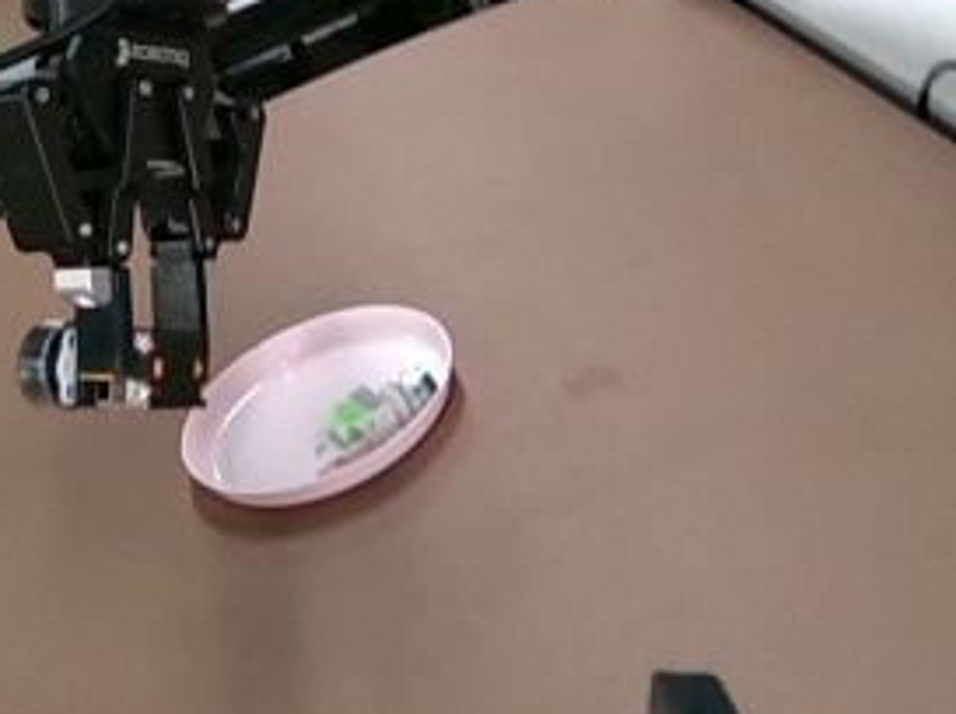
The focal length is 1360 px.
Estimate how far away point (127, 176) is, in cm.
50.7
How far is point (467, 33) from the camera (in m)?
1.38
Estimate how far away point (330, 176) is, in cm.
119.6
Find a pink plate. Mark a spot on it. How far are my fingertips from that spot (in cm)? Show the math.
Where the fingertips would meet: at (262, 698), depth ≈ 16.4 cm
Pink plate: at (320, 414), depth ≈ 85.8 cm
Forward = object depth - fingertip depth = 85.8 - 16.4 = 69.4 cm
Right of the fingertips ≈ -0.9 cm
Down from the fingertips ≈ 7.3 cm
Straight-line distance = √(forward² + right² + down²) = √(69.4² + (-0.9)² + 7.3²) = 69.8 cm
